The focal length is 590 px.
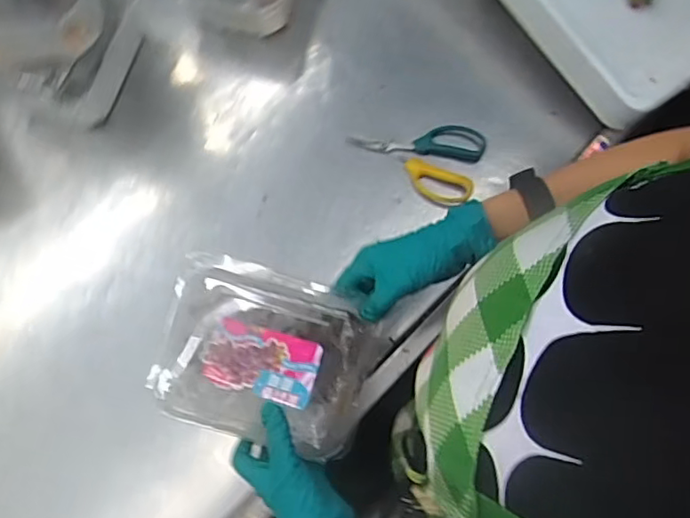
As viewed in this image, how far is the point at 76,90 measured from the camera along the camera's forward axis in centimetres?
66.0

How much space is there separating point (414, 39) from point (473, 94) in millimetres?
111

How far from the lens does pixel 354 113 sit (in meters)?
0.70

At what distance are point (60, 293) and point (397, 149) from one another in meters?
0.42

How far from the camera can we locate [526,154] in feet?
2.21

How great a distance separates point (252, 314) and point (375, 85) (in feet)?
1.19

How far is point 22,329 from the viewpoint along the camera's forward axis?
0.64 metres

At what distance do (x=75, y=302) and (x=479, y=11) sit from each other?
0.59m

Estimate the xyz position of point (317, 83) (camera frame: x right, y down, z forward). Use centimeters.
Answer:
(-3.3, -21.4, 71.5)

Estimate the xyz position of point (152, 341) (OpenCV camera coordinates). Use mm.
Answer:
(-213, 91, 647)

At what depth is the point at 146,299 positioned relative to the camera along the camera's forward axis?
656mm

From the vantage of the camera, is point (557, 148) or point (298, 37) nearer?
point (557, 148)

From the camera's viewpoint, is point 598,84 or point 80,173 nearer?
point 598,84

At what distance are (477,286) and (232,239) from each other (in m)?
0.39

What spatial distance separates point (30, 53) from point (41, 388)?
352mm

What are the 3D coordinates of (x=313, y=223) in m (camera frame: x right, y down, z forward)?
(-0.036, -0.040, 0.671)

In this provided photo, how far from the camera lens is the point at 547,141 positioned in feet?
2.21

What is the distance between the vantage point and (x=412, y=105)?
0.71 m

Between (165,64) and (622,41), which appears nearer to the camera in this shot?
(622,41)

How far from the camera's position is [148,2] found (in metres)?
0.70

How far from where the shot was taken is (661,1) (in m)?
0.67
